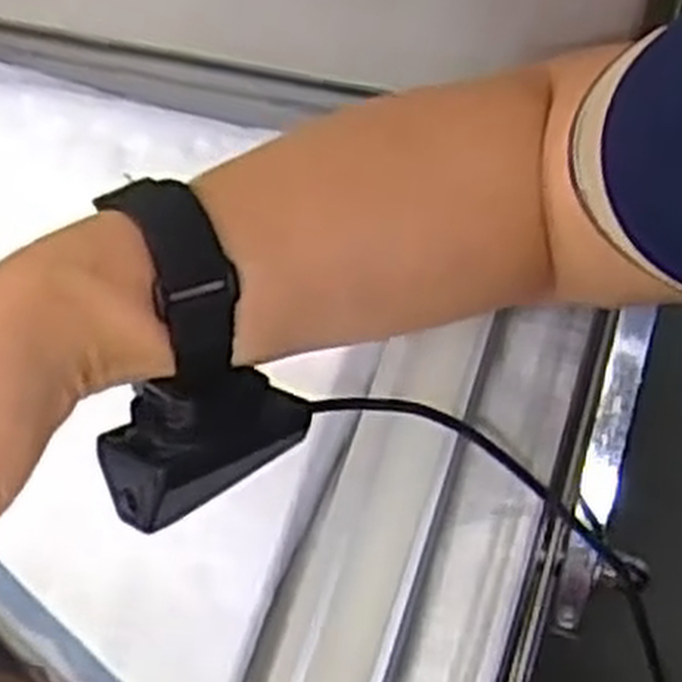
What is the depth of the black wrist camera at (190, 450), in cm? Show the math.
Edge pixels: (119, 517), (306, 401)
Actual span ≈ 7.2 cm
Apparent span = √((306 - 119)² + (517 - 401)²) = 220 px
Focal length ≈ 1150 px
Depth = focal length × actual span / apparent span = 1150 × 7.2 / 220 = 37.6 cm
